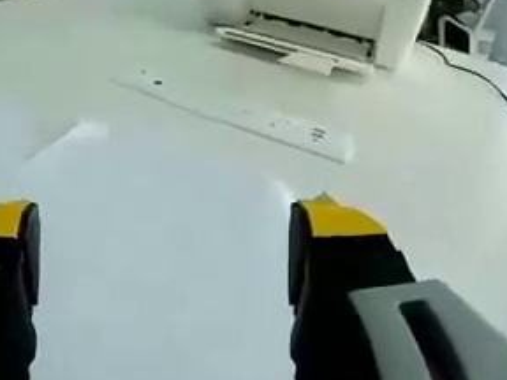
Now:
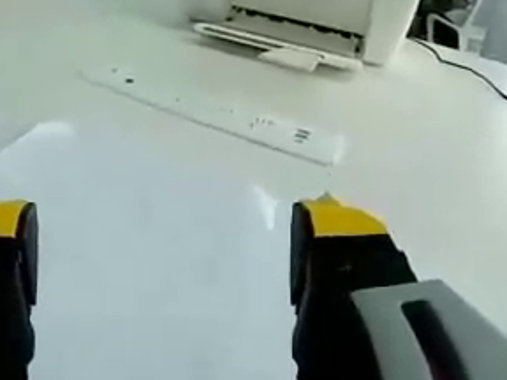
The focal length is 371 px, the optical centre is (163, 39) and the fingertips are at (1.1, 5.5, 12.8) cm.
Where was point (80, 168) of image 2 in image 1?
[114, 164]
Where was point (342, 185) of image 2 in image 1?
[353, 183]
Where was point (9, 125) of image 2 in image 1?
[44, 125]
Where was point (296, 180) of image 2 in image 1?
[312, 178]
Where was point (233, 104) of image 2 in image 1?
[253, 105]
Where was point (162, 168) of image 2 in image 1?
[190, 164]
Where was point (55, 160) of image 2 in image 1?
[90, 158]
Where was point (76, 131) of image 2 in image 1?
[110, 130]
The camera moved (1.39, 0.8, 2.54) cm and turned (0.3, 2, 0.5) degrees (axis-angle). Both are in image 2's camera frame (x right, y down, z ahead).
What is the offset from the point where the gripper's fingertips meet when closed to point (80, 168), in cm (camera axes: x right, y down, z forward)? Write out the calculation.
In image 1: (114, 164)
Lens distortion: too large to triangulate
Depth by eye ≈ 26.5 cm
Right of the camera ≈ -6.3 cm
Down from the camera ≈ 9.8 cm
Offset = (right, down, depth) - fingertips = (-6.3, 9.8, 26.5) - (1.1, 5.5, 12.8) = (-7.4, 4.3, 13.7) cm
If I closed now, would that point be between the fingertips? no
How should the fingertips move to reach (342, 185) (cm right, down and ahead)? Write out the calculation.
In image 1: (353, 183)
Lens distortion: too large to triangulate
Depth by eye ≈ 25.6 cm
Right of the camera ≈ 14.4 cm
Down from the camera ≈ 11.8 cm
Offset = (right, down, depth) - fingertips = (14.4, 11.8, 25.6) - (1.1, 5.5, 12.8) = (13.3, 6.3, 12.8) cm
If I closed now, would that point be between the fingertips? no
